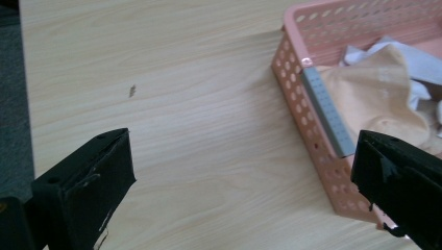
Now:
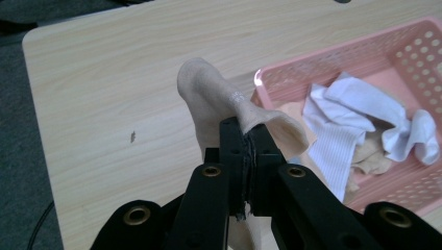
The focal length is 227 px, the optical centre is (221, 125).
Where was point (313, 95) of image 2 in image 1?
[348, 58]
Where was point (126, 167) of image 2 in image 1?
[121, 124]
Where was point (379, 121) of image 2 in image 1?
[433, 91]
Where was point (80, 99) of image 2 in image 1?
[77, 46]
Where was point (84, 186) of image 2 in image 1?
[71, 142]
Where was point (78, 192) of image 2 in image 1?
[63, 147]
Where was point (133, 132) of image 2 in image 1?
[134, 86]
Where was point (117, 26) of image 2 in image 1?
out of view
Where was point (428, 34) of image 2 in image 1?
out of view
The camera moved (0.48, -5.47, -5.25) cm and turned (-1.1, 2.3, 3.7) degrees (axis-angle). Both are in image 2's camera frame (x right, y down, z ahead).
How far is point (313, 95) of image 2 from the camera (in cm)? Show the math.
Match in image 1: (348, 58)
Lens distortion: small
Without the rotation = (348, 58) rotated by (1.1, -2.3, -3.7) degrees = (332, 47)
Parallax in y = 47 - 95 = -48 px
Pixels from centre = 47 - 125 = -78 px
Depth = (focal length * move down - pixels from centre * move ahead) / parallax = (227 * (-5.47) - (-78) * (-5.25)) / (-48) = (-1241.69 - 409.5) / (-48) = -1651.19 / (-48) = 34.4 cm
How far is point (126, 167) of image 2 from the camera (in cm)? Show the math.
Match in image 1: (121, 124)
Lens distortion: small
Without the rotation = (121, 124) rotated by (1.1, -2.3, -3.7) degrees = (110, 126)
Parallax in y = 126 - 167 = -41 px
Pixels from centre = 126 - 125 = 1 px
Depth = (focal length * move down - pixels from centre * move ahead) / parallax = (227 * (-5.47) - 1 * (-5.25)) / (-41) = (-1241.69 - (-5.25)) / (-41) = -1236.44 / (-41) = 30.2 cm
